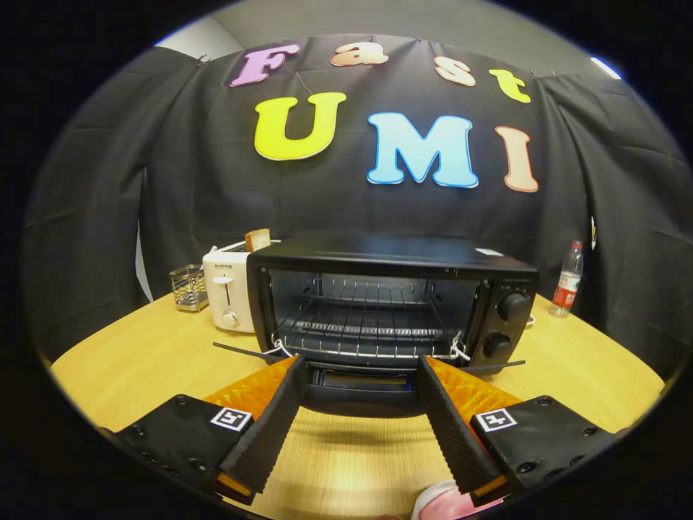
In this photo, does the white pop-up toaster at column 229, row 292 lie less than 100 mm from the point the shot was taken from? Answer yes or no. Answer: No.
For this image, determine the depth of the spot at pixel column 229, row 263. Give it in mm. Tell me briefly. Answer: Close to 330 mm.
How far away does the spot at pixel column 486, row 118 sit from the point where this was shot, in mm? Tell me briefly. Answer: That's 567 mm.
